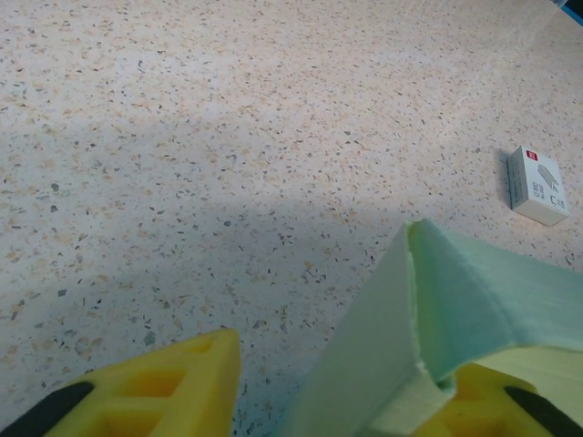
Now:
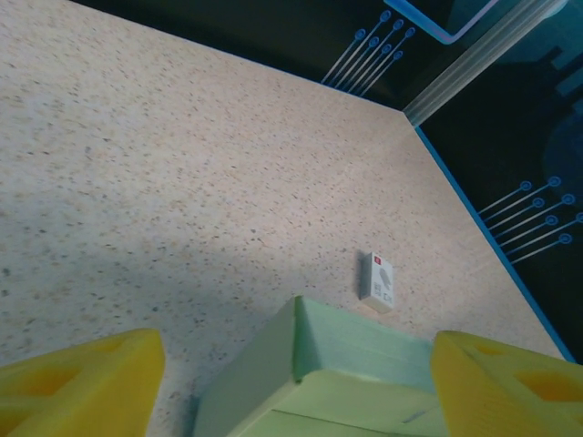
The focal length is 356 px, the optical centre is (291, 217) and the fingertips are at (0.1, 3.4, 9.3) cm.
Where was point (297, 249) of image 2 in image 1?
[410, 151]
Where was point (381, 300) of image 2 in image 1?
[546, 205]
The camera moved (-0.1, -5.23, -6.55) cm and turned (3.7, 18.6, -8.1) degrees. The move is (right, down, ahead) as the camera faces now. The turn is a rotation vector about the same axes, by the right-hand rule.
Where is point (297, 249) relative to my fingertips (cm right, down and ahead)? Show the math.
In image 1: (410, 151)
Lens distortion: small
Corrected for the turn = (410, 151) rotated by (-3.7, -18.6, 8.1) degrees = (296, 186)
Shift in y = 186 - 249 = -63 px
Pixels from centre = 186 - 217 = -31 px
Depth = (focal length * move down - pixels from centre * move ahead) / shift = (356 * (-5.23) - (-31) * (-6.55)) / (-63) = (-1861.88 - 203.05) / (-63) = -2064.93 / (-63) = 32.8 cm
Right of the camera = (x - centre x) * depth / focal length = (297 - 291) * 32.8 / 356 = 0.6 cm
Down from the camera = (y - centre y) * depth / focal length = (249 - 217) * 32.8 / 356 = 2.9 cm
From the fingertips = (right, down, depth) - fingertips = (0.6, 2.9, 32.8) - (0.1, 3.4, 9.3) = (0.5, -0.5, 23.5) cm
Between the fingers? no
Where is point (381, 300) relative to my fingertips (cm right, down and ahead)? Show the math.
In image 1: (546, 205)
Lens distortion: small
Corrected for the turn = (546, 205) rotated by (-3.7, -18.6, 8.1) degrees = (398, 252)
Shift in y = 252 - 300 = -48 px
Pixels from centre = 252 - 217 = 35 px
Depth = (focal length * move down - pixels from centre * move ahead) / shift = (356 * (-5.23) - 35 * (-6.55)) / (-48) = (-1861.88 - (-229.25)) / (-48) = -1632.63 / (-48) = 34.0 cm
Right of the camera = (x - centre x) * depth / focal length = (381 - 291) * 34.0 / 356 = 8.6 cm
Down from the camera = (y - centre y) * depth / focal length = (300 - 217) * 34.0 / 356 = 7.9 cm
From the fingertips = (right, down, depth) - fingertips = (8.6, 7.9, 34.0) - (0.1, 3.4, 9.3) = (8.5, 4.5, 24.7) cm
Between the fingers? no
